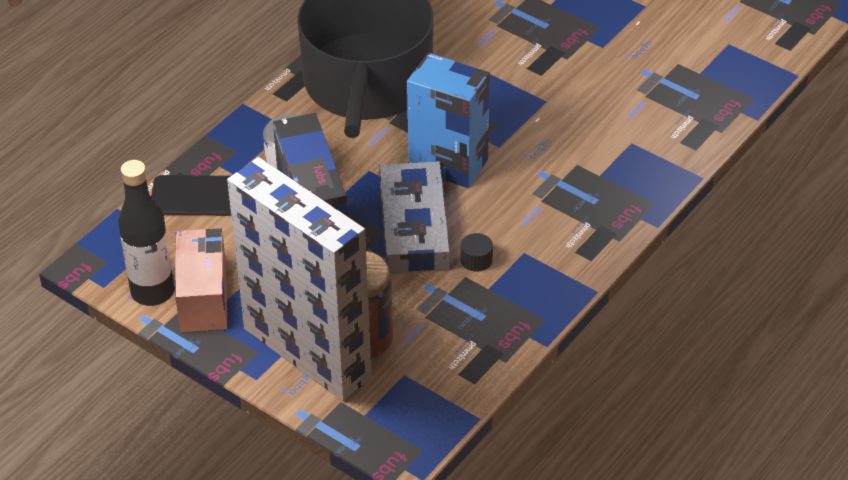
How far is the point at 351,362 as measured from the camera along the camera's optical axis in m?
2.547

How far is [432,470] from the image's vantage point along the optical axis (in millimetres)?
2506

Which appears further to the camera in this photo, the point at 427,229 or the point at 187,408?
the point at 187,408

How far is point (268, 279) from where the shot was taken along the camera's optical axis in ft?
8.330

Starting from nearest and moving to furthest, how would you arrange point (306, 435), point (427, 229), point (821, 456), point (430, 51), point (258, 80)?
point (306, 435), point (427, 229), point (430, 51), point (821, 456), point (258, 80)

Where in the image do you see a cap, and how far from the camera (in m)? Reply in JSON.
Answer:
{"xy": [476, 252], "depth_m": 2.721}

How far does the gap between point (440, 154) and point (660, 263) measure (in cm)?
102.1

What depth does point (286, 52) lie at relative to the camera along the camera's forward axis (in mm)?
4163

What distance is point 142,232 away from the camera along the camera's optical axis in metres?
2.599

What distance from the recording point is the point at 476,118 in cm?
277.7

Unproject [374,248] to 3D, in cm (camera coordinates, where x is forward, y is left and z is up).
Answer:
(277.0, 6.9, -1.2)

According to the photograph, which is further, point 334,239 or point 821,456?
point 821,456

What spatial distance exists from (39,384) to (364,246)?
1307 mm

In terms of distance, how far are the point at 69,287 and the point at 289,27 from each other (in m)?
1.591

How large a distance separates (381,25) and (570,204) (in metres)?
0.457

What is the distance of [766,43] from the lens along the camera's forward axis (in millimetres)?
3059

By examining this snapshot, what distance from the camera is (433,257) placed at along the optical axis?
271.9 centimetres

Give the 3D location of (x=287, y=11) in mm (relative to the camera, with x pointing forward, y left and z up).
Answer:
(4254, 290, 486)
